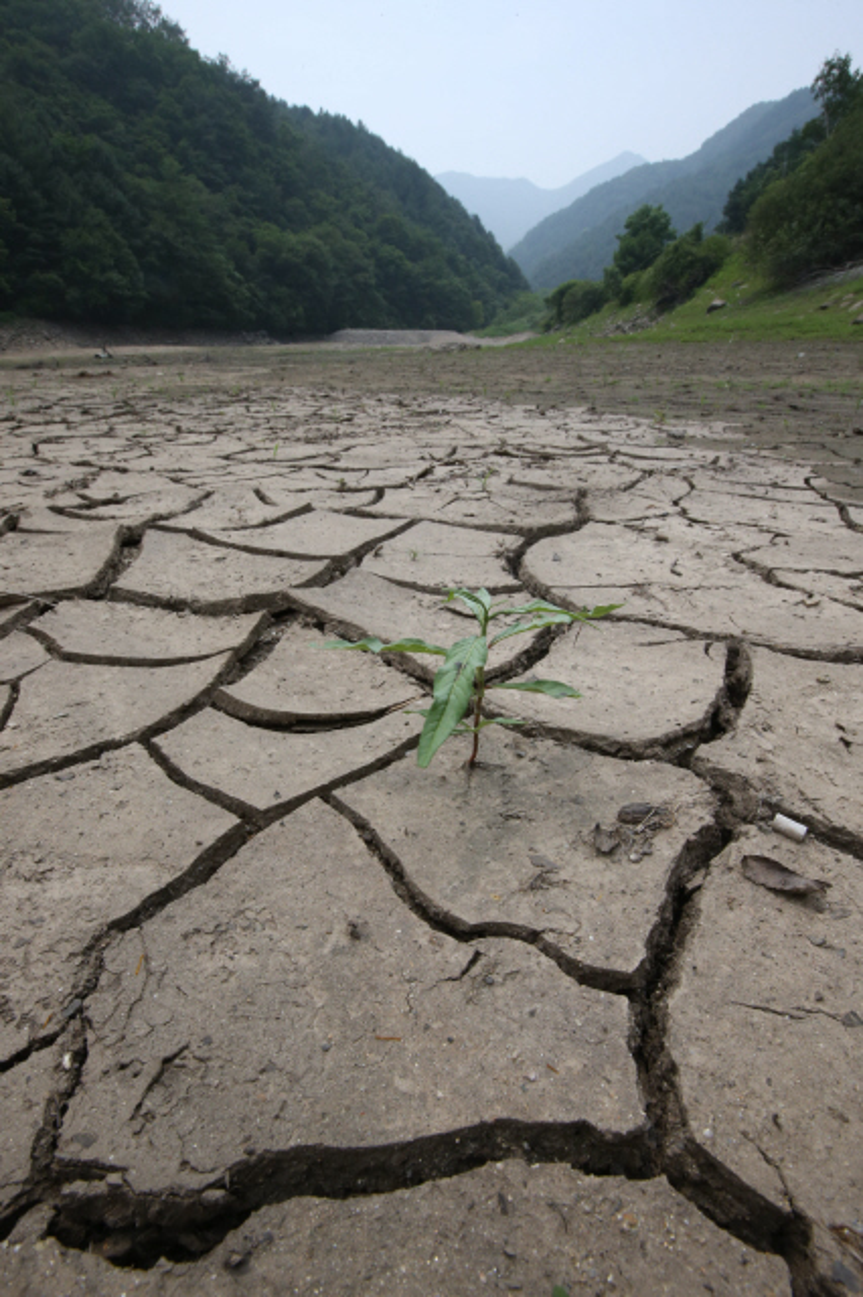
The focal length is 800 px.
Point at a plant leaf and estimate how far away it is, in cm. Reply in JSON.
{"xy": [452, 694], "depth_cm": 55.9}
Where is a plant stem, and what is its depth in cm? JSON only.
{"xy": [477, 714], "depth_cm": 65.9}
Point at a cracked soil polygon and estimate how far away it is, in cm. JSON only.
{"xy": [327, 1022], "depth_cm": 46.5}
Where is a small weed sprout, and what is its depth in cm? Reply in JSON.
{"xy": [473, 667], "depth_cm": 57.8}
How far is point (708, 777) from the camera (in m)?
0.635
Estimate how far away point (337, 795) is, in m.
0.629
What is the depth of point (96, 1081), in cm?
43.7
